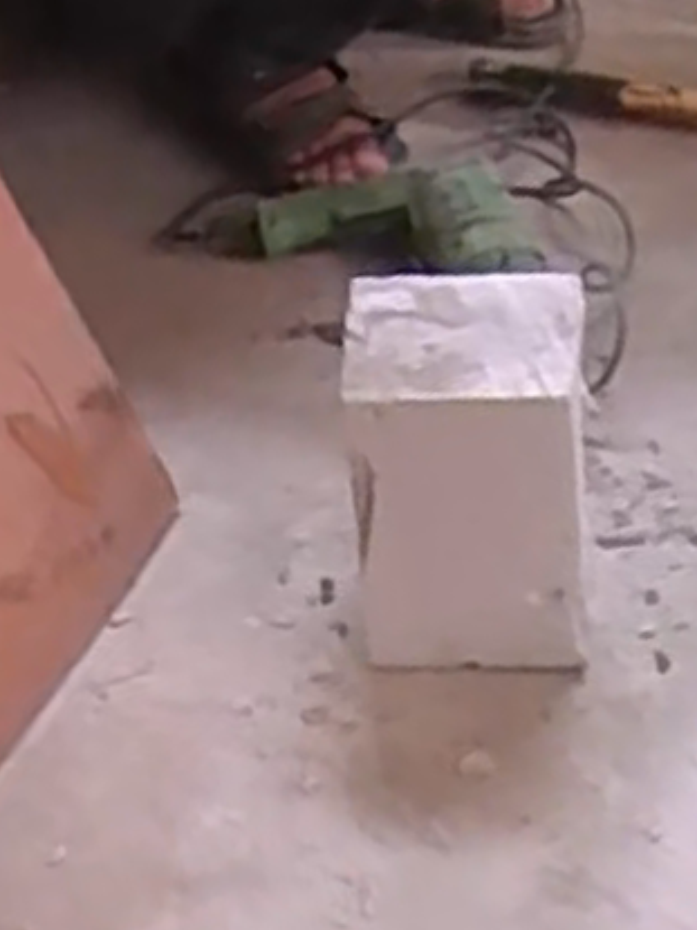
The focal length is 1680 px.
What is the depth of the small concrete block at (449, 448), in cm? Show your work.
Opposite edges: (462, 275), (462, 667)
Physical size ≈ 20.9 cm
Size in pixels = 667 - 275 = 392 px
Depth = focal length · physical size / size in pixels = 1680 · 20.9 / 392 = 89.6 cm
